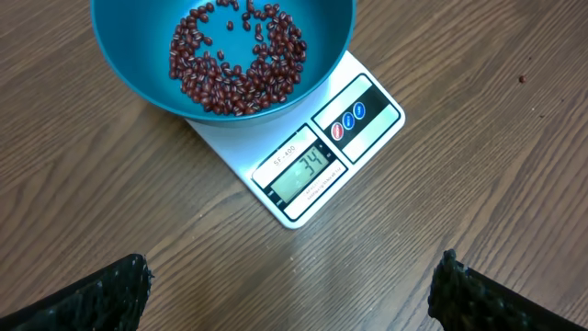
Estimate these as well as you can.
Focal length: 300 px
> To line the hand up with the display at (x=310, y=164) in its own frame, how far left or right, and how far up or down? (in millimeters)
right by 14, then down by 40
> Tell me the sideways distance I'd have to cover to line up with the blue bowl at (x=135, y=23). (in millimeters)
left by 116
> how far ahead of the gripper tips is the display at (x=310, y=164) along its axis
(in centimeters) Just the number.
16.2
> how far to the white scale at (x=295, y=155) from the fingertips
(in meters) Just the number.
0.168
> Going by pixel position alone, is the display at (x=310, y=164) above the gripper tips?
yes
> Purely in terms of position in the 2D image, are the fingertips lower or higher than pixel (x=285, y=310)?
higher
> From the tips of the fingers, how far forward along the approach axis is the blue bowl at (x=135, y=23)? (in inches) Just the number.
6.6
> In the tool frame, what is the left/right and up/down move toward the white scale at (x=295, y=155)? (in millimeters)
right by 1, then down by 33
